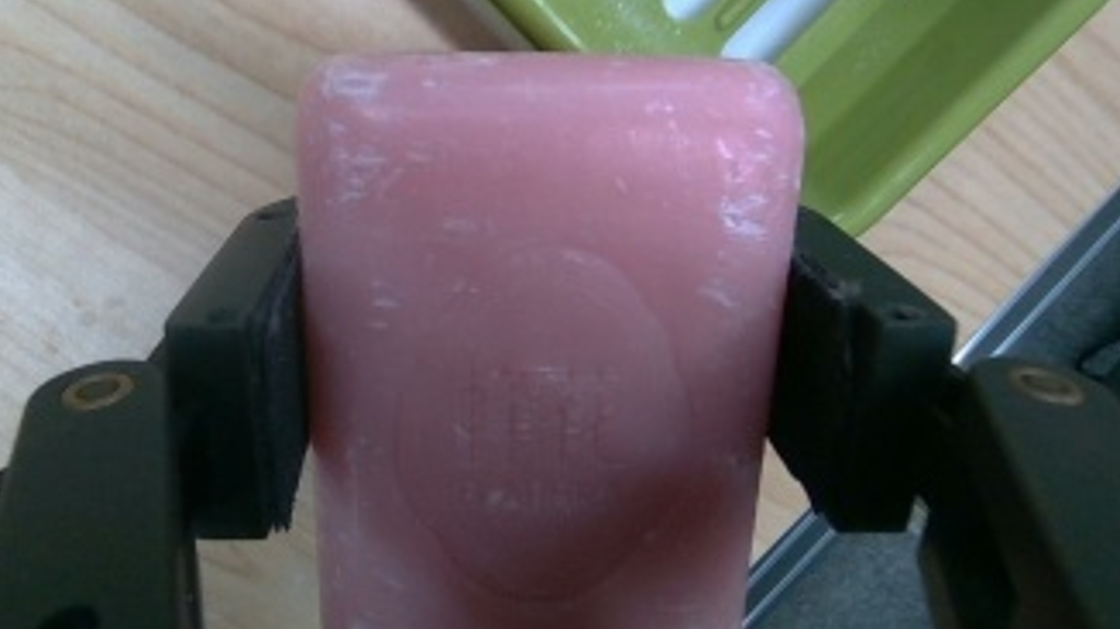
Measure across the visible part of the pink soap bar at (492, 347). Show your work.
True span ≈ 5.0 cm
Endpoints: (310, 347), (774, 347)
Span in the image = 774 - 310 = 464 px
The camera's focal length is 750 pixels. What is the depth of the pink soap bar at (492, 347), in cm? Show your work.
Distance from the camera = focal length · true span / span in the image = 750 · 5.0 / 464 = 8.1 cm
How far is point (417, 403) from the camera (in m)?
0.080
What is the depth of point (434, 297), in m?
0.077
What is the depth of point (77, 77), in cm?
14.1
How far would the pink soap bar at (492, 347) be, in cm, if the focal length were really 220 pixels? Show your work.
Distance from the camera = focal length · true span / span in the image = 220 · 5.0 / 464 = 2.4 cm
